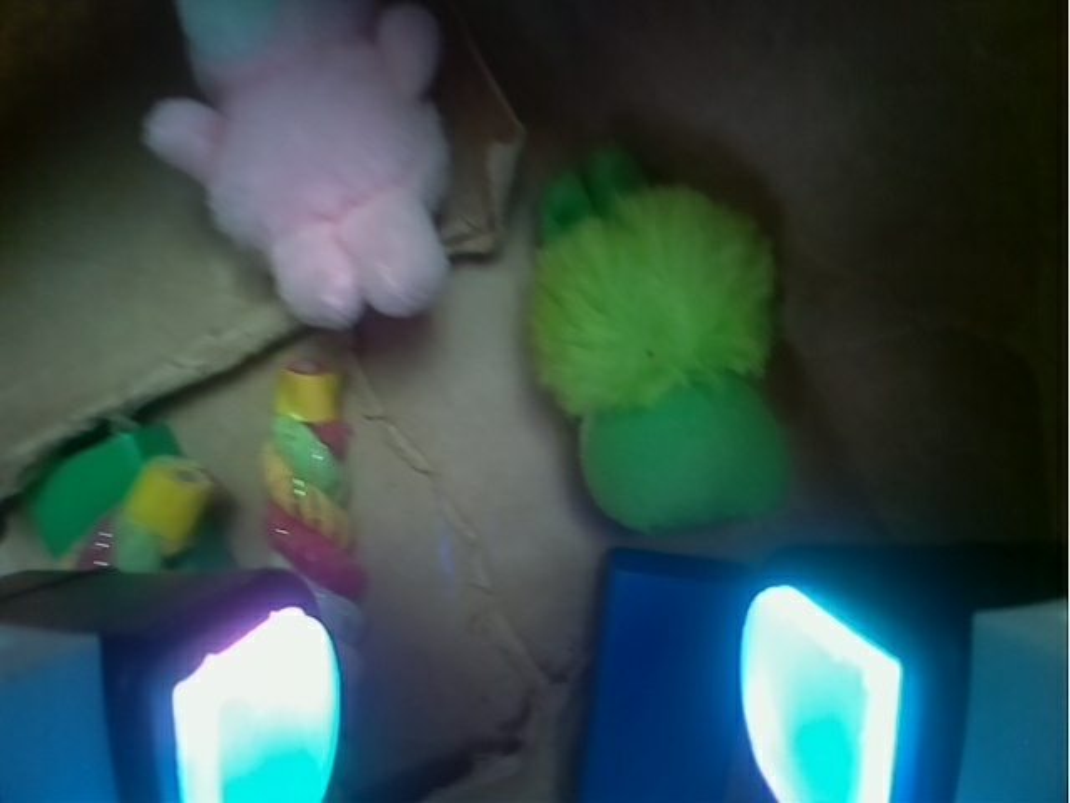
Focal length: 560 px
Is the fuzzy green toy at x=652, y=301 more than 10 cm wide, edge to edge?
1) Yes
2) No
2
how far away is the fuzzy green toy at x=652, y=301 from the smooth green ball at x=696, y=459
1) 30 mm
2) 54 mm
1
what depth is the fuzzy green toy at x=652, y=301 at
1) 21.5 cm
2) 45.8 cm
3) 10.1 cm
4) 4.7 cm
3
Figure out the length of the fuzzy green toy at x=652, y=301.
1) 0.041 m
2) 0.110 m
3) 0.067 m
3
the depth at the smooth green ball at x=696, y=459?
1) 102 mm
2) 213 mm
1
